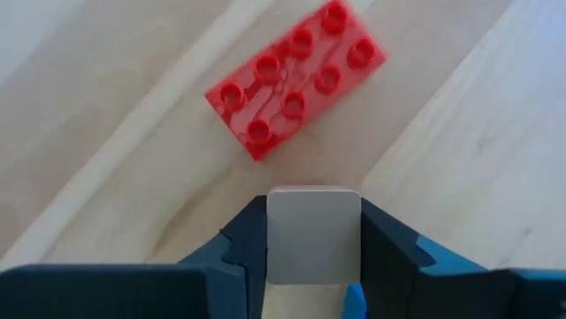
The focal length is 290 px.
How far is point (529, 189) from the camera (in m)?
0.136
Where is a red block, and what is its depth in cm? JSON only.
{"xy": [287, 84], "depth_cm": 11.0}
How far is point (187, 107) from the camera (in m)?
0.126
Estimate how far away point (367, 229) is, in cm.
8.6
